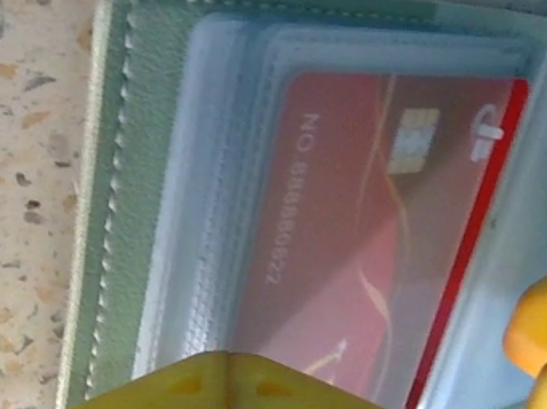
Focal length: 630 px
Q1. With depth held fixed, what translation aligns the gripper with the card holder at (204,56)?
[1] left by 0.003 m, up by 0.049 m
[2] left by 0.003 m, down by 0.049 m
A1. [1] left by 0.003 m, up by 0.049 m

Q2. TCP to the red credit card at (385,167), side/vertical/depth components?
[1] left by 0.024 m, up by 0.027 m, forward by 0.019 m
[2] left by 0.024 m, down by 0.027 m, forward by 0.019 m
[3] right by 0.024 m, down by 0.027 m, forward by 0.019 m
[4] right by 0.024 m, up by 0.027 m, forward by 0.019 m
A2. [4] right by 0.024 m, up by 0.027 m, forward by 0.019 m

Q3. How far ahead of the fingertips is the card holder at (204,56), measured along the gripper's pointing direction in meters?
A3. 0.008 m

